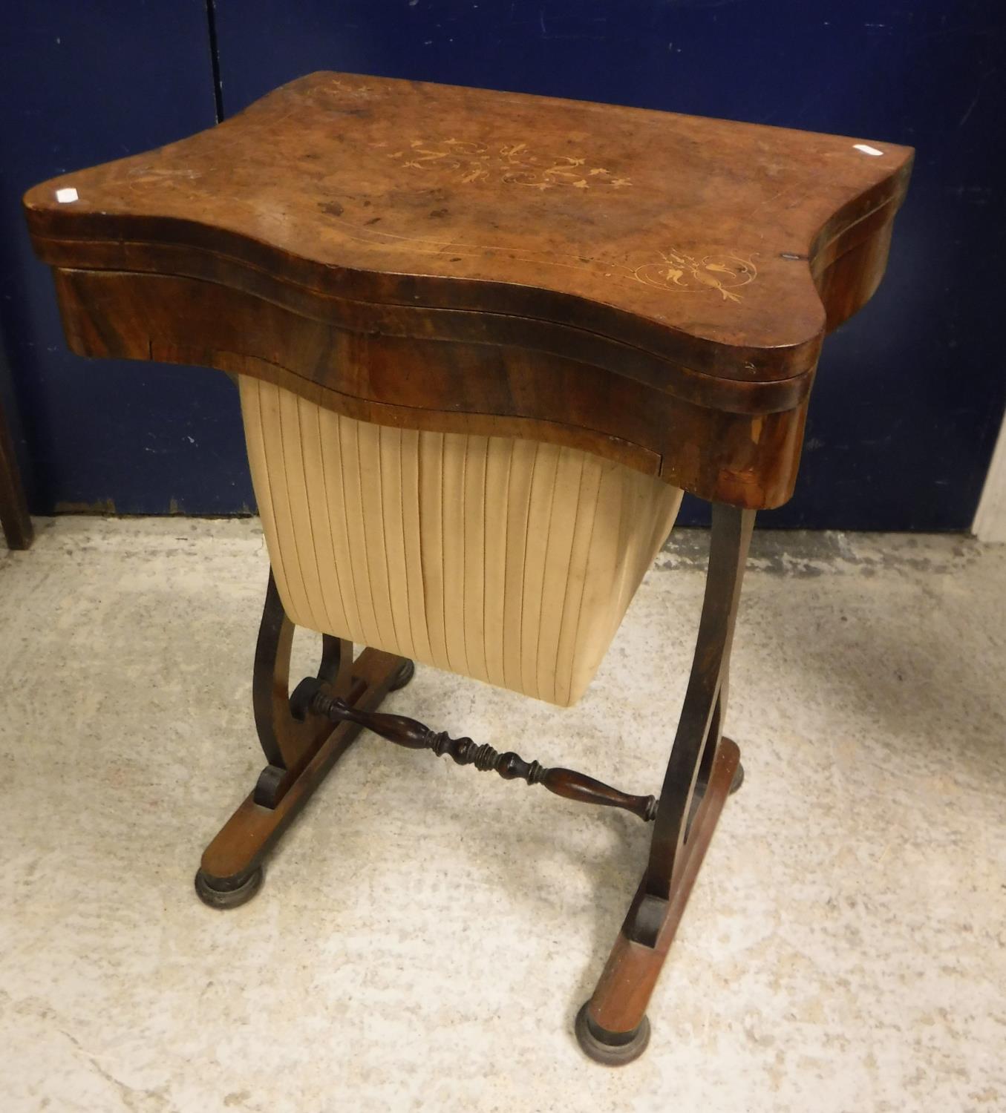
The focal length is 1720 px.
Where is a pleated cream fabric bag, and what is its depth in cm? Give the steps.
Position in the image: (451, 540)
Edges: (254, 483), (632, 593)
Apparent size = sqrt((632 - 254)^2 + (593 - 483)^2) = 394 px
Actual size ≈ 32.1 cm
Distance from the camera = focal length * actual size / apparent size = 1720 * 32.1 / 394 = 140.1 cm
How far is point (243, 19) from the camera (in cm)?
178.0
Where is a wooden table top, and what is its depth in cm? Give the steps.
Position in the image: (499, 254)
Edges: (31, 214), (874, 280)
Apparent size = sqrt((874 - 31)^2 + (280 - 214)^2) = 846 px
Actual size ≈ 62.3 cm
Distance from the camera = focal length * actual size / apparent size = 1720 * 62.3 / 846 = 126.7 cm
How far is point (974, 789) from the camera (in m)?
1.76
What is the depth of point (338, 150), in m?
1.39
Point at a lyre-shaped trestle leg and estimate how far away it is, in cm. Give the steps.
Position in the image: (678, 812)
Edges: (616, 1061), (750, 513)
Apparent size = sqrt((750 - 616)^2 + (1061 - 513)^2) = 564 px
Actual size ≈ 49.1 cm
Distance from the camera = focal length * actual size / apparent size = 1720 * 49.1 / 564 = 149.7 cm
